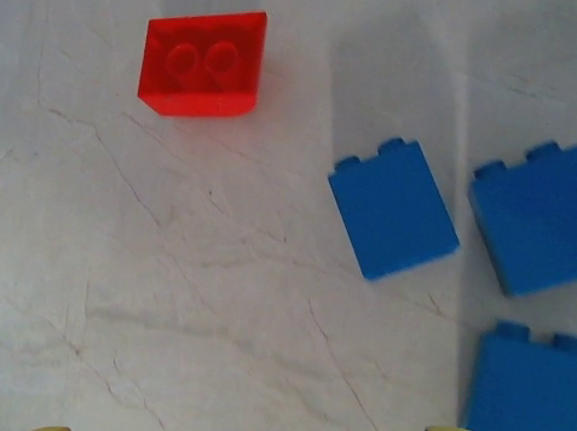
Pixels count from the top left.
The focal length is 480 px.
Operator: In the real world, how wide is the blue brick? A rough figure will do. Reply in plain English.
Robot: 31 millimetres
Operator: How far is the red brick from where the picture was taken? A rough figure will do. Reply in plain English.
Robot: I'd estimate 175 millimetres.
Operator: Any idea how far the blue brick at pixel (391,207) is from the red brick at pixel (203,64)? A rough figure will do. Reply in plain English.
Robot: It comes to 86 millimetres.
